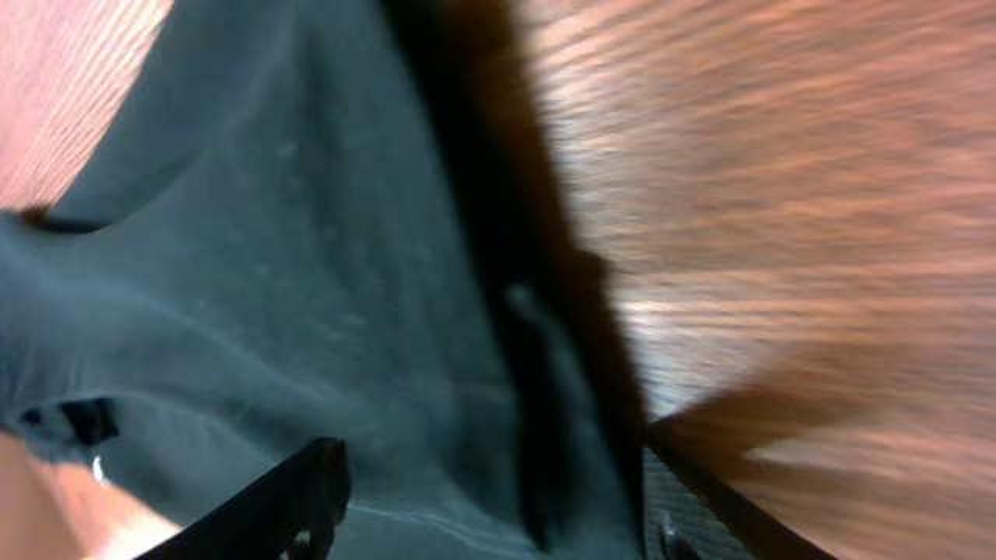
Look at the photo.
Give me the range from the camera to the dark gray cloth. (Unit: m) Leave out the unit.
0.134
